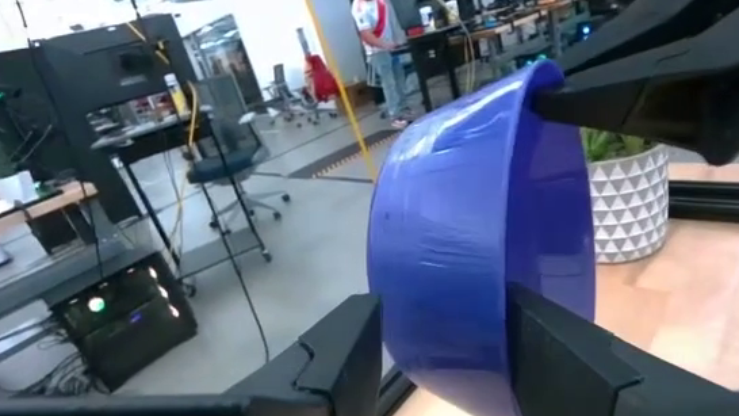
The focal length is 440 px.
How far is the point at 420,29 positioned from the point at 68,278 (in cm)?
343.8

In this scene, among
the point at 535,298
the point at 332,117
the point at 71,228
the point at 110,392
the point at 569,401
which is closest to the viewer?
the point at 569,401

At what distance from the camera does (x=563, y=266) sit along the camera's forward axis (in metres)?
0.185

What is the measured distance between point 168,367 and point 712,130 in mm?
2336

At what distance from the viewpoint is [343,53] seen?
18.997 ft

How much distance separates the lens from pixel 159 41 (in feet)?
7.666

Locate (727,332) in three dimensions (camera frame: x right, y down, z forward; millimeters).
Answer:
(305, 106, 349)

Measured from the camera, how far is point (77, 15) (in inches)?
152.73

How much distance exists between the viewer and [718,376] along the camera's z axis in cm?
31.7

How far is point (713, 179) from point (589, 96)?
1.852 feet

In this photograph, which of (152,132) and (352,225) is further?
(352,225)

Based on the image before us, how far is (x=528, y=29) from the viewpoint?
485.2cm

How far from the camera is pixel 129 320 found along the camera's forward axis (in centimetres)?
208.3

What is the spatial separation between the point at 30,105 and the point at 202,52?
326.8cm

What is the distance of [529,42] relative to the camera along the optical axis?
478.8 cm

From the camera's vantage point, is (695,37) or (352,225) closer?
(695,37)

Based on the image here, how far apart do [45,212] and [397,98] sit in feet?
11.547

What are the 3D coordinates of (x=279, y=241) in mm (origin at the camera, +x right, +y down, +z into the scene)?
(-619, 238, 3080)

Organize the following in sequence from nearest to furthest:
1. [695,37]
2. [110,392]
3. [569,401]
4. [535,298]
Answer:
[569,401]
[535,298]
[695,37]
[110,392]

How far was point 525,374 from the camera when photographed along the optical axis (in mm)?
85

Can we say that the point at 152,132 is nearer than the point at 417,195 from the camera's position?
No

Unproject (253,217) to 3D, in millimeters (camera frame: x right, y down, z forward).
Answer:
(-952, 82, 3693)

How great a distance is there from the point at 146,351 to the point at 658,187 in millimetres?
2294
